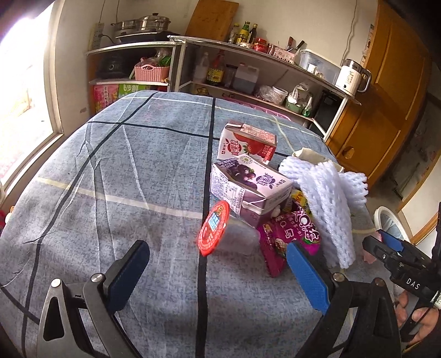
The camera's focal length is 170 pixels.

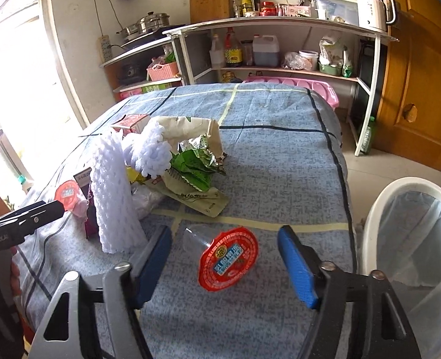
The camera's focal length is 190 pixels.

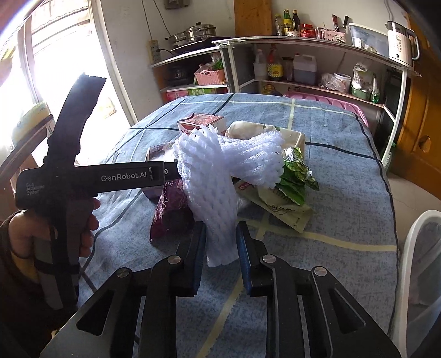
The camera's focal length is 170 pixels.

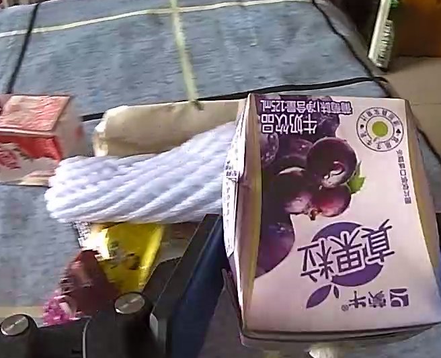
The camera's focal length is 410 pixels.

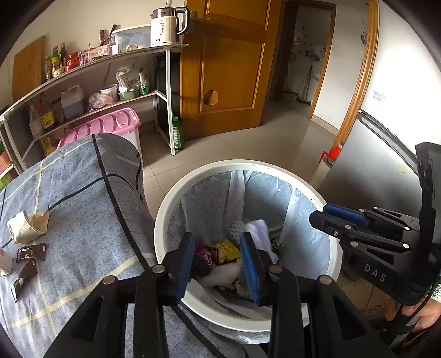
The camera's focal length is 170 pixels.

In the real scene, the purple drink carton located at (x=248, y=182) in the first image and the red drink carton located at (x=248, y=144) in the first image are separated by 8 centimeters, point to point.
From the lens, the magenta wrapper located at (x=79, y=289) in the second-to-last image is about 17 centimeters away.
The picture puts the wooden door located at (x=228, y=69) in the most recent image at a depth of 96 centimeters.
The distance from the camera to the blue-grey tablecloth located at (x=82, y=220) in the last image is 17 centimeters.
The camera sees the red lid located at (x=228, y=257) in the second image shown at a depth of 11 centimeters.
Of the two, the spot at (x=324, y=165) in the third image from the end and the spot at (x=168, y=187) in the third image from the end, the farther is the spot at (x=324, y=165) in the third image from the end.
